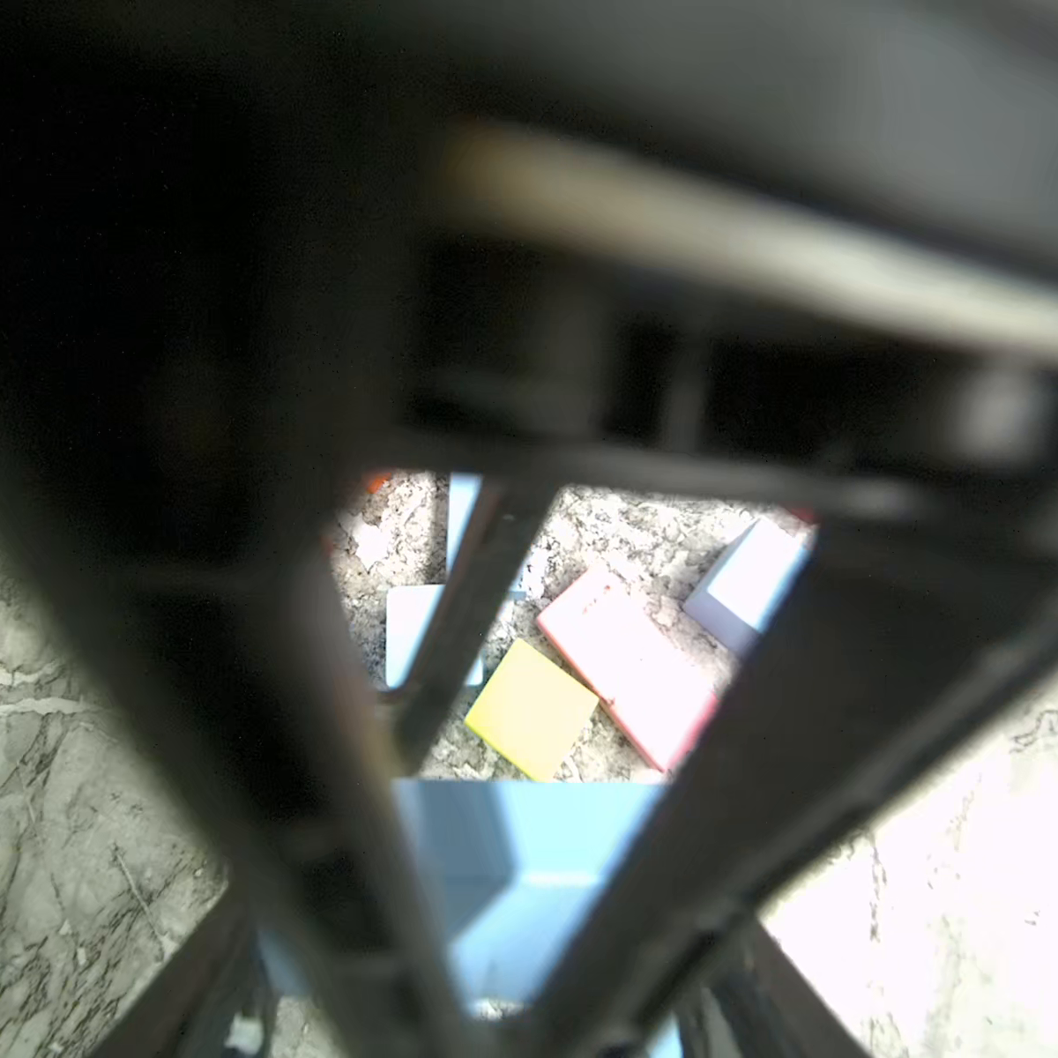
Suppose two copies of the small blue block at (737, 597) slid sideways at the same speed in opposite directions. Which way, right or left, is the one that exits the photo last going? -> left
If a spotlight sweeping sideways lit the small blue block at (737, 597) first and then the yellow cube at (531, 711), which way was it moving, right or left? -> left
